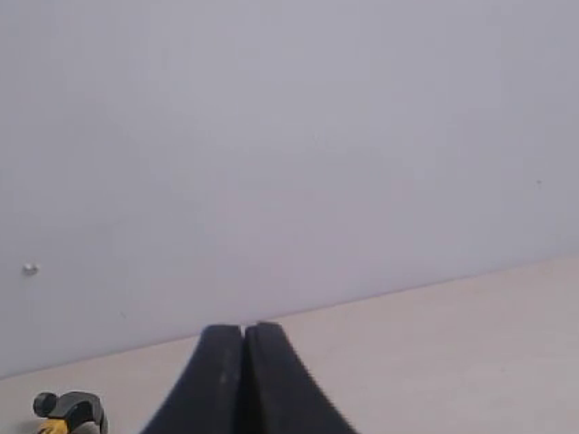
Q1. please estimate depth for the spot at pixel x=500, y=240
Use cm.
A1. About 66.7 centimeters

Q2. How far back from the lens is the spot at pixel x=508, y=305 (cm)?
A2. About 61.9 centimeters

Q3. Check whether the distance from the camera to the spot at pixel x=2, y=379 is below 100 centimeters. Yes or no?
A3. Yes

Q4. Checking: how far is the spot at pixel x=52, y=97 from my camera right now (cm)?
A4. About 65.9 centimeters

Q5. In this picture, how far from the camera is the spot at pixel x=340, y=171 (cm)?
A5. About 65.7 centimeters

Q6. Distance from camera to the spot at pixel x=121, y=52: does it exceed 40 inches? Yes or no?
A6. No

